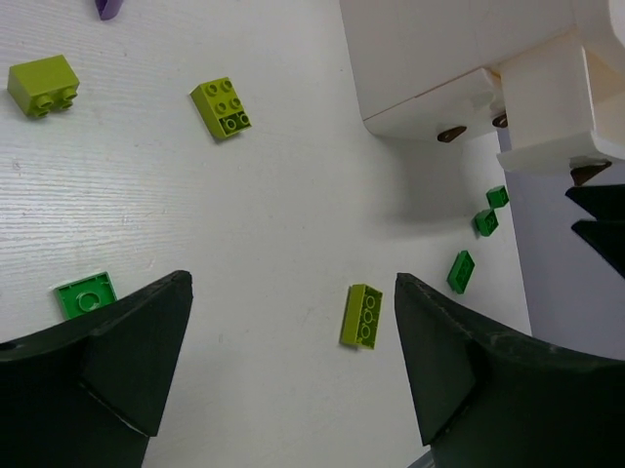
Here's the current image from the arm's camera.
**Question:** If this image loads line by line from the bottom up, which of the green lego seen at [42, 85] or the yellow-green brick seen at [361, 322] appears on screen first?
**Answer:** the yellow-green brick

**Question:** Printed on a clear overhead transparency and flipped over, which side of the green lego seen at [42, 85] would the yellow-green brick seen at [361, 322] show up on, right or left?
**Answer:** left

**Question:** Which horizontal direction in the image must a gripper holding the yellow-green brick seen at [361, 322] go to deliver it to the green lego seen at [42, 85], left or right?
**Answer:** left

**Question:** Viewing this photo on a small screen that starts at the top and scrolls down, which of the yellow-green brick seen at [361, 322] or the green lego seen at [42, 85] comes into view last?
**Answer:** the yellow-green brick

